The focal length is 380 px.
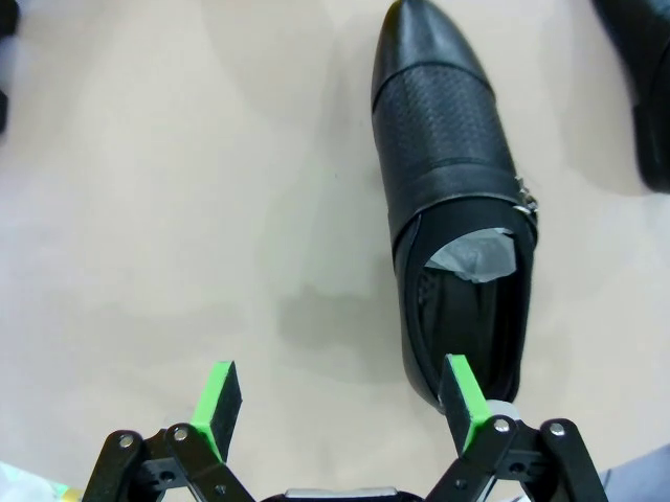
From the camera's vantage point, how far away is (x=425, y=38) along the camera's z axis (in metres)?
0.206

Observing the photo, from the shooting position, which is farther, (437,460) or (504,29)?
(437,460)

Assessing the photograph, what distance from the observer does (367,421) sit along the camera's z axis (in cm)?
27.9

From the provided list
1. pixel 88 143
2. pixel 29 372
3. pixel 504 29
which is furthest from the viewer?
pixel 29 372

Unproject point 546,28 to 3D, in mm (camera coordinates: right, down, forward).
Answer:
(174, -189, 236)

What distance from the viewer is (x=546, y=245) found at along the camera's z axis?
25.7 centimetres

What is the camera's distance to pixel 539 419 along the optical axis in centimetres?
27.4

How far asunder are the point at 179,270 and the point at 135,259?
4.1 centimetres

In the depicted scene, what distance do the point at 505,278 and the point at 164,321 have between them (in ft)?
0.804

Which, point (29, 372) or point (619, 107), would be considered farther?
point (29, 372)

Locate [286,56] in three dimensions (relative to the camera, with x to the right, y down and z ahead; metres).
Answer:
(-0.036, -0.148, 0.250)

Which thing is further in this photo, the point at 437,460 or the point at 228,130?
the point at 437,460

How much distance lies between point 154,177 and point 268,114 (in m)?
0.100

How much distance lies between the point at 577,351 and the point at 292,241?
249 mm

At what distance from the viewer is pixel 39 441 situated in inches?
11.91

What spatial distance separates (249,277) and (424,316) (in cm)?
13.0

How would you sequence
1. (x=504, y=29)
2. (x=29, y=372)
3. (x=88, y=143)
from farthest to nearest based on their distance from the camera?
(x=29, y=372) → (x=88, y=143) → (x=504, y=29)

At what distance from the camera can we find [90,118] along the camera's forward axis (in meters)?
0.260

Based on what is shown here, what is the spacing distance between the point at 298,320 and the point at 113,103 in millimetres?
235

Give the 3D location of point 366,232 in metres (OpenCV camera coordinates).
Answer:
(0.022, -0.018, 0.262)

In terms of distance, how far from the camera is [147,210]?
0.267m

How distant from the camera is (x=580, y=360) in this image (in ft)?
0.873

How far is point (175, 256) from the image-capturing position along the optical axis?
0.270 metres
